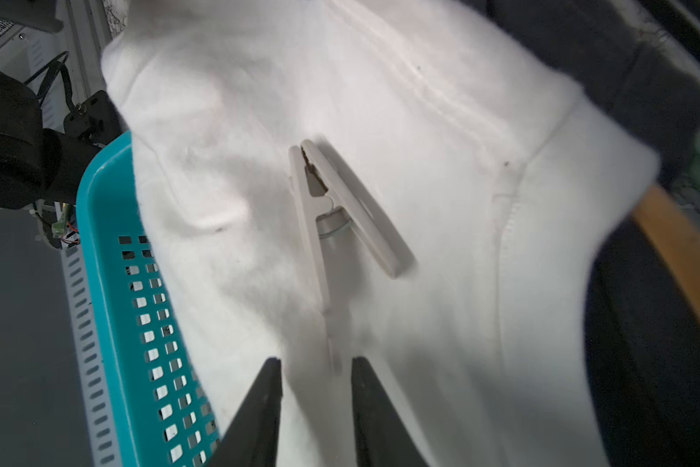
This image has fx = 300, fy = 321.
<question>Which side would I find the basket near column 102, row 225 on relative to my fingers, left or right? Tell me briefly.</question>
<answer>From what I can see, left.</answer>
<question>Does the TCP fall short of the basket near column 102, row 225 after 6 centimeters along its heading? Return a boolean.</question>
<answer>true</answer>
